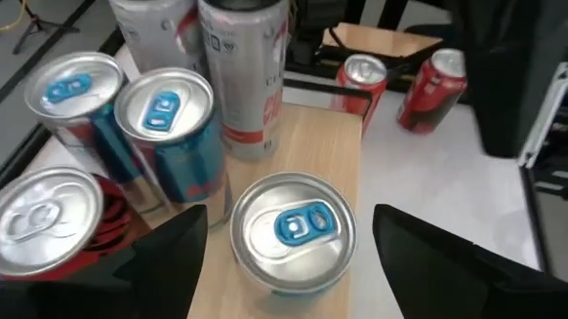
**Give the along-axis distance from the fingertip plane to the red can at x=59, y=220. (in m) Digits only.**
0.027

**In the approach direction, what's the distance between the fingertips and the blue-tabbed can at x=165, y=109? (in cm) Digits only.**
6.6

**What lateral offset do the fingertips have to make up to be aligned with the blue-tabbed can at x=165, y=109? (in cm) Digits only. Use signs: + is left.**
5.8

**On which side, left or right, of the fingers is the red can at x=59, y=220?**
left

